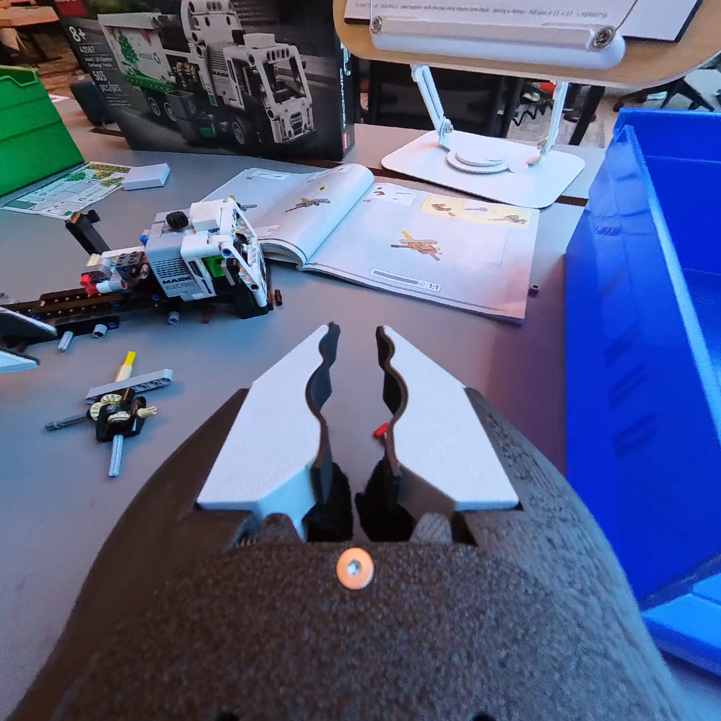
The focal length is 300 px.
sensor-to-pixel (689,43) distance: 20.3 cm
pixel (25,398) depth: 20.8 cm
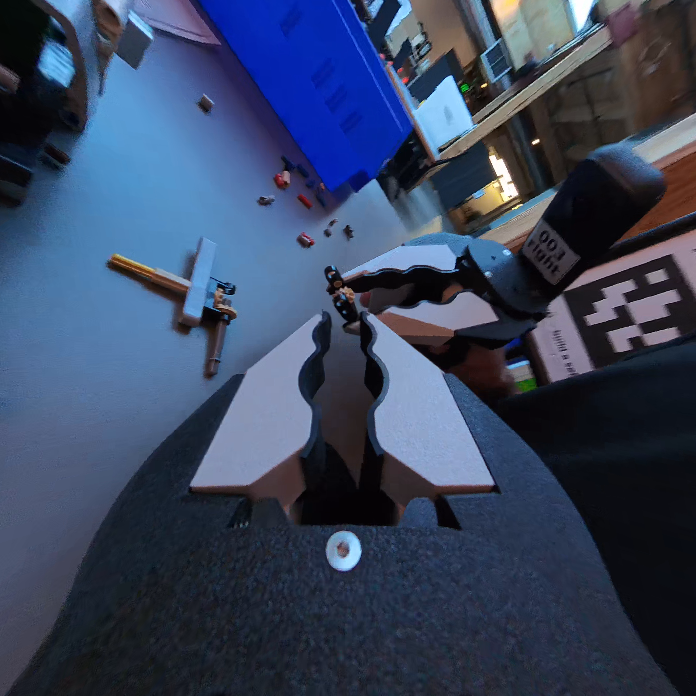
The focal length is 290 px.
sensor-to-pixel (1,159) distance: 8.5 cm
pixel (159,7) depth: 22.3 cm
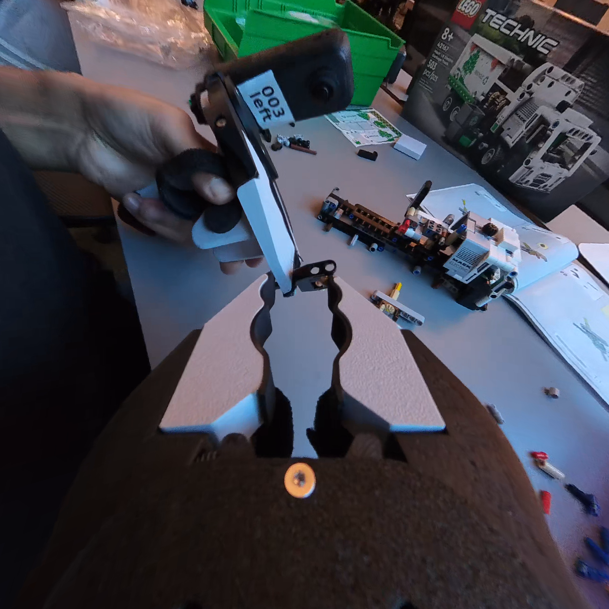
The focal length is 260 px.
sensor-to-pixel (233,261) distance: 18.3 cm
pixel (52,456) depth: 13.3 cm
